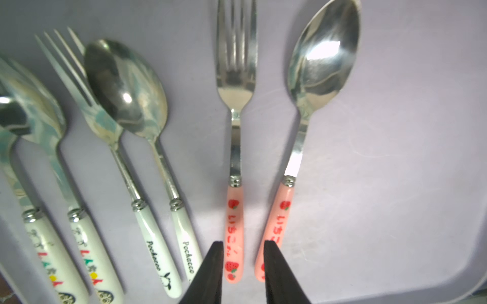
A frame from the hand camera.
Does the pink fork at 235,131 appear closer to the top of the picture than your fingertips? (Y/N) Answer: Y
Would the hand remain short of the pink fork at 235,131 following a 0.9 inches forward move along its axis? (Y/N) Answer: Y
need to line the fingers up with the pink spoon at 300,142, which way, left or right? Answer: right
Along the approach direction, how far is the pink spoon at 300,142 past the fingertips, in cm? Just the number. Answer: 4.3
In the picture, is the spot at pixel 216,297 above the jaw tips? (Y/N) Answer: N
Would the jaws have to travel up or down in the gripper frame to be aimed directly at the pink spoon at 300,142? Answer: up
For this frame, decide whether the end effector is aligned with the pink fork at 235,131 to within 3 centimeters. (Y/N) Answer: N
